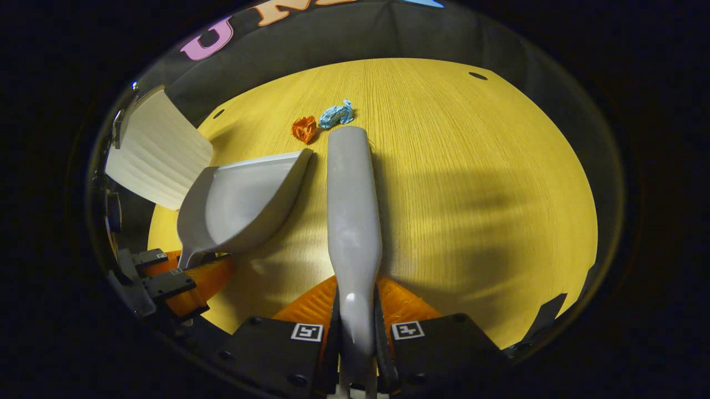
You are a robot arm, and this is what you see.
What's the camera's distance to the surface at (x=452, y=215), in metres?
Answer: about 0.128 metres
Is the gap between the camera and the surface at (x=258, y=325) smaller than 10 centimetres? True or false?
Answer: true
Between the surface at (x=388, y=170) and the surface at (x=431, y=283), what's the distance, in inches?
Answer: about 4.4 inches
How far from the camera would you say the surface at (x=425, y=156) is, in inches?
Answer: about 6.0 inches
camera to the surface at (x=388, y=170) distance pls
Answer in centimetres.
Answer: about 15.5 centimetres
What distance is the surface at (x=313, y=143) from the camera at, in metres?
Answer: about 0.187 metres
